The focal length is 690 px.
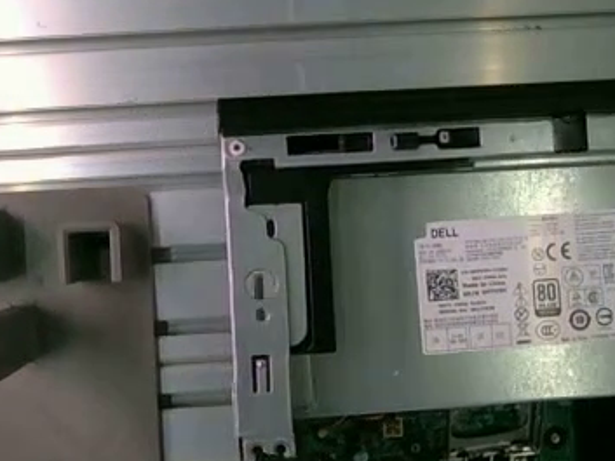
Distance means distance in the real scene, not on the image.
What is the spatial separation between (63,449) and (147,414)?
4.8 centimetres

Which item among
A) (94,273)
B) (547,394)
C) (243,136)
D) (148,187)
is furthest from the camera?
(148,187)

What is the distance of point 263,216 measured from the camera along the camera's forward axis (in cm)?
20.8

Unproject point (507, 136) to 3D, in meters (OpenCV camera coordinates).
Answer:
(0.062, -0.029, 0.220)

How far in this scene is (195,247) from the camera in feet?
1.233

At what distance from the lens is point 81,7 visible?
0.371 meters

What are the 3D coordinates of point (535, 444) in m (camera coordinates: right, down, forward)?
(0.119, 0.112, 0.373)

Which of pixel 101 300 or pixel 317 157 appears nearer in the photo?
pixel 317 157

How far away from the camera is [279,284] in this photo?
0.207m

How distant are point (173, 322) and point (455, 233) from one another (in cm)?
19.7

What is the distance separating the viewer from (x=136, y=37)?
0.374m

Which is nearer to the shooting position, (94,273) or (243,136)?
(243,136)

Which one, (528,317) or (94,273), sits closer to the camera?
(528,317)

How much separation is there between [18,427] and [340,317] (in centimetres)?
22.8

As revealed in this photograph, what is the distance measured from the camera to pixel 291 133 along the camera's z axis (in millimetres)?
212

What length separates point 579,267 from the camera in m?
0.232

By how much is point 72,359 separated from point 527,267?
245mm

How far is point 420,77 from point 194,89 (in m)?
0.127

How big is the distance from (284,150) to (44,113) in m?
0.212

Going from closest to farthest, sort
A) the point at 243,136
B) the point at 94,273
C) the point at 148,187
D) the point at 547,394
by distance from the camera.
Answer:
1. the point at 243,136
2. the point at 547,394
3. the point at 94,273
4. the point at 148,187

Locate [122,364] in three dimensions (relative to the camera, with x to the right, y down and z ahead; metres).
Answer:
(-0.100, 0.072, 0.366)

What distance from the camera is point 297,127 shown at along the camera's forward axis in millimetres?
212

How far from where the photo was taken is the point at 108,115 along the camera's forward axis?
0.372 meters
